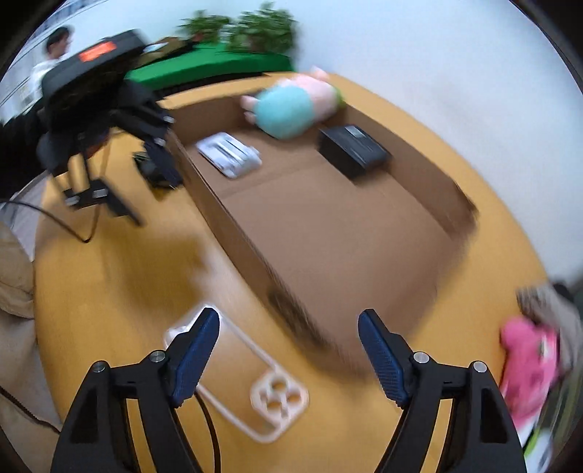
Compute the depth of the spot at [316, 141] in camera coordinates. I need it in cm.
40.5 centimetres
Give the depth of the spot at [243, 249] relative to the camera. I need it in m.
0.203 metres
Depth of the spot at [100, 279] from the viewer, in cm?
21.5 centimetres
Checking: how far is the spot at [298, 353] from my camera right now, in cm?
21.8 centimetres
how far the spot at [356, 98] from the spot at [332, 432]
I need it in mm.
897 millimetres
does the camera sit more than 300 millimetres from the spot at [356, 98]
yes
